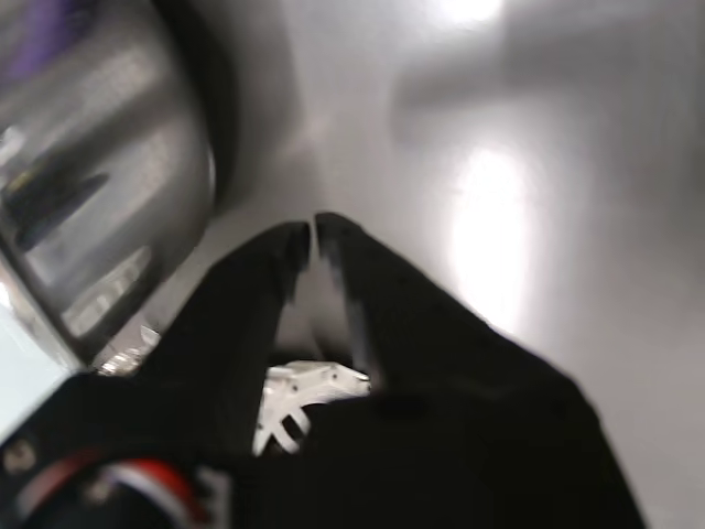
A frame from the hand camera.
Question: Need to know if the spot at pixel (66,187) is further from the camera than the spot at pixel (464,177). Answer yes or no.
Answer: No.

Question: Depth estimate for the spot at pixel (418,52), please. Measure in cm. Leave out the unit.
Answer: 12.0

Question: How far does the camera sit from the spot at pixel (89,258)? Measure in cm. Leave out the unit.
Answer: 12.9

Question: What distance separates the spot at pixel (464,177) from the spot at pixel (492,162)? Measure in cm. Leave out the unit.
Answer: 1.2

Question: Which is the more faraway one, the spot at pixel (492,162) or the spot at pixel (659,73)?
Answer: spot at pixel (492,162)

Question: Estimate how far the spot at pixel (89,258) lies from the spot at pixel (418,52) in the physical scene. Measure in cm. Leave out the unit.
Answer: 11.4

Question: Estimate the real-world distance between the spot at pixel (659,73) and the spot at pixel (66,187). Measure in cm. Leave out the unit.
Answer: 16.1

